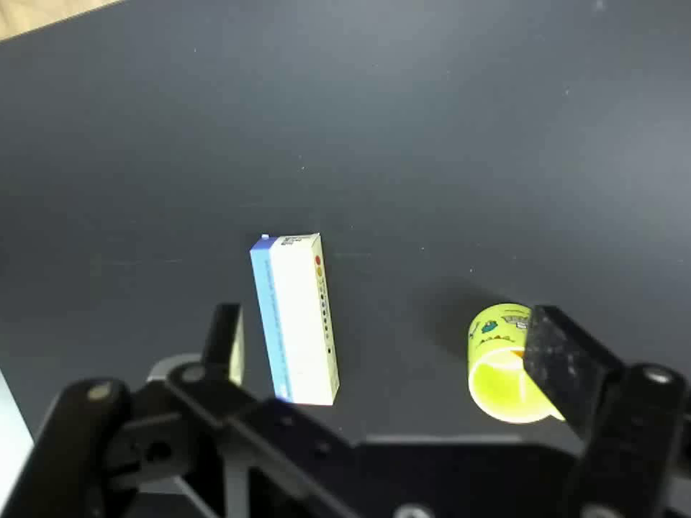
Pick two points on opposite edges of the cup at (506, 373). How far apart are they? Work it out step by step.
Real size ≈ 12.3 cm
Edge pixels: (487, 308), (521, 423)
Size in pixels = sqrt((521 - 487)^2 + (423 - 308)^2) = 120 px
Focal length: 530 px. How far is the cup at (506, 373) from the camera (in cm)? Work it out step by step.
Depth = focal length * real size / size in pixels = 530 * 12.3 / 120 = 54.3 cm
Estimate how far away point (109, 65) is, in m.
0.601
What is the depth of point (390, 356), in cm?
64.5
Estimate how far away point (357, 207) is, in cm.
58.4
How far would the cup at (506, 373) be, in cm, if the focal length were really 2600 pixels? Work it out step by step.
Depth = focal length * real size / size in pixels = 2600 * 12.3 / 120 = 266.5 cm
